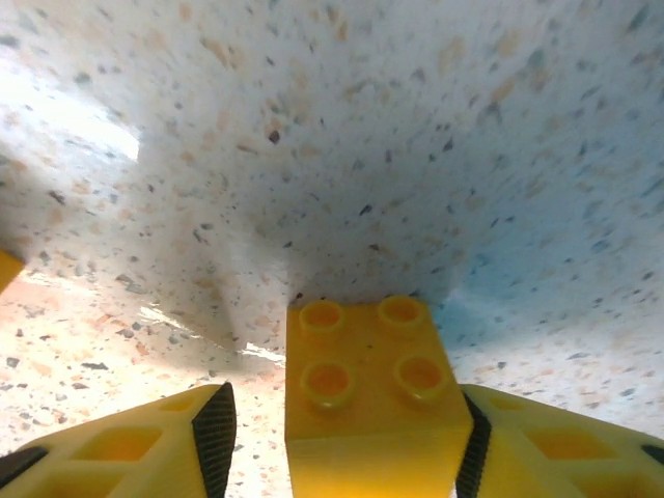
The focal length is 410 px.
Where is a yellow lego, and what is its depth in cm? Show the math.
Pixel: (379, 422)
Opposite edges: (285, 397), (463, 397)
Apparent size = 463 - 285 = 178 px
True size ~ 3.3 cm
Distance = focal length * true size / apparent size = 410 * 3.3 / 178 = 7.6 cm
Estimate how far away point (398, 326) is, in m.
0.08
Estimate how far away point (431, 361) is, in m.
0.08
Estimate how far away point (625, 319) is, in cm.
10.2
